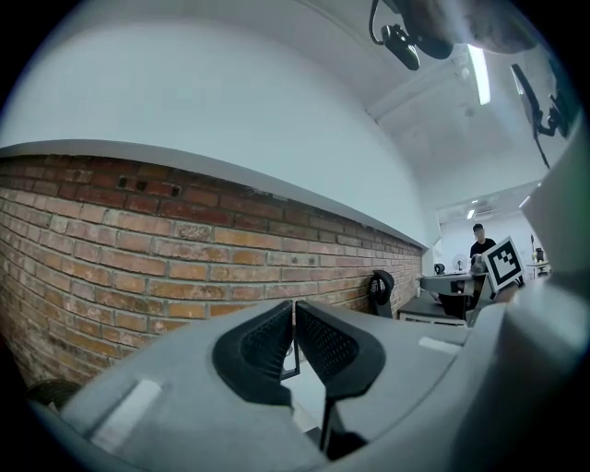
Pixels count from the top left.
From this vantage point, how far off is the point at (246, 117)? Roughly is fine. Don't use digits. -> Thirty-six centimetres
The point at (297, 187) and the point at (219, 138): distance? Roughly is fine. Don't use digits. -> Twenty-seven centimetres
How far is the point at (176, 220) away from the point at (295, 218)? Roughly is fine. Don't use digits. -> Forty-three centimetres
